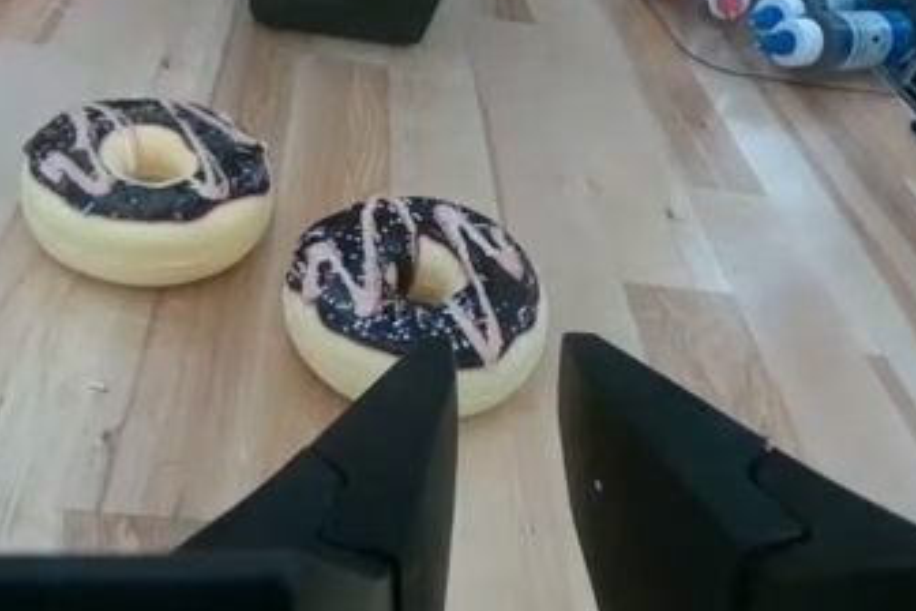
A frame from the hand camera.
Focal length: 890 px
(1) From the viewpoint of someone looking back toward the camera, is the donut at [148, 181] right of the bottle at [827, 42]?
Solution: yes
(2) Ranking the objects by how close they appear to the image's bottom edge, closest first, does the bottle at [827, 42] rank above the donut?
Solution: no
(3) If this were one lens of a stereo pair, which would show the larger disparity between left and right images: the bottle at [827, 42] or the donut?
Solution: the donut
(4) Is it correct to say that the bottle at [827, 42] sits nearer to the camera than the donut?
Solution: no
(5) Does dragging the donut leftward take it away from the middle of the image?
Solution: yes
